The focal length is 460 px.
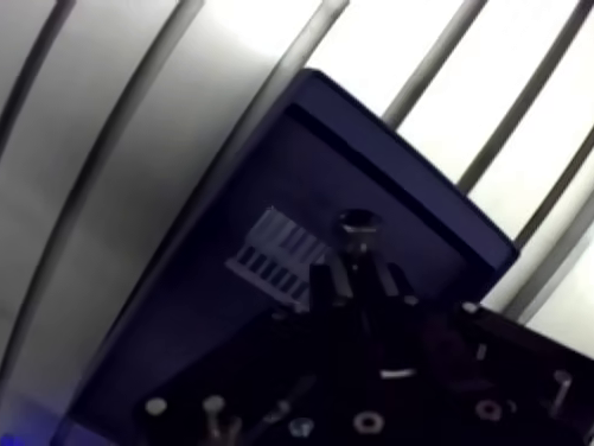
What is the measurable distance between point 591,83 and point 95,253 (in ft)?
0.88

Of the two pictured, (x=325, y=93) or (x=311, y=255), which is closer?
(x=325, y=93)

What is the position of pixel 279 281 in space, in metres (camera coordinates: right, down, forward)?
(-0.008, 0.027, 0.210)

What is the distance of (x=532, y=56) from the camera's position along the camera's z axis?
0.617ft

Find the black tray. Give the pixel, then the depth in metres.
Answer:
[307,178], 0.194 metres

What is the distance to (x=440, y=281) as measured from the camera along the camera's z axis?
21.9 centimetres

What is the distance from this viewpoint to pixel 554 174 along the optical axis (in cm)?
21.2

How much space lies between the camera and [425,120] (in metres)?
0.20

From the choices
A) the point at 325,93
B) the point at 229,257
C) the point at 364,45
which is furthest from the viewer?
the point at 229,257

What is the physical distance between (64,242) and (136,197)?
49 mm

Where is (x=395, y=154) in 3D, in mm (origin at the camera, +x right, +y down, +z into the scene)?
(38, -26, 171)

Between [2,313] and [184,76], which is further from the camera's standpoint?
[2,313]

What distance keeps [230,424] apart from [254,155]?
4.57 inches

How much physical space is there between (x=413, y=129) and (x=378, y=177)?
0.03 m

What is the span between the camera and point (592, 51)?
18.9cm

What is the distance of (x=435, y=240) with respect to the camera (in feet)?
0.69

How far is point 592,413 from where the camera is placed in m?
0.09

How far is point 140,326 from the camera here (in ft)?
0.70
